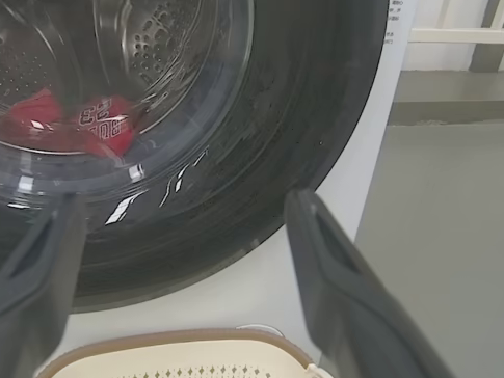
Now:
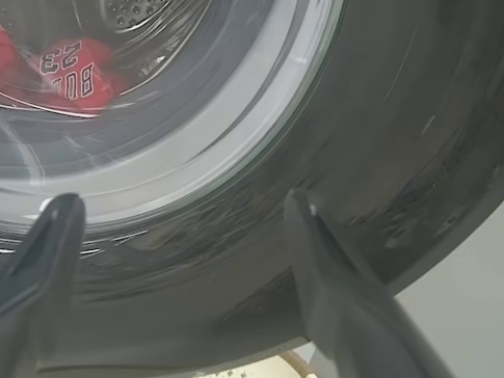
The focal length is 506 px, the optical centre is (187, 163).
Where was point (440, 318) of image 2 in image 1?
[447, 327]
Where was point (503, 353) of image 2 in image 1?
out of view
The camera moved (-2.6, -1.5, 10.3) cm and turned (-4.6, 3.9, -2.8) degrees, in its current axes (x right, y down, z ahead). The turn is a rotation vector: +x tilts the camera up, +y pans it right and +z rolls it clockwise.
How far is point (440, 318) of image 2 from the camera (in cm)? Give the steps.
Match in image 1: (447, 327)
Lens distortion: small
Without the rotation = (447, 327) rotated by (4.6, -3.9, 2.8) degrees = (393, 290)
Shift in x = 393 - 440 = -47 px
Pixels from centre = 393 - 187 = 206 px
Depth = (focal length * move right - pixels from centre * move ahead) / shift = (506 * (-2.6) - 206 * 10.3) / (-47) = (-1315.6 - 2121.8) / (-47) = -3437.4 / (-47) = 73.1 cm
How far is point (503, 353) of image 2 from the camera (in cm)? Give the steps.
Match in image 1: out of view, so can't triangulate
Depth by eye: about 70.0 cm
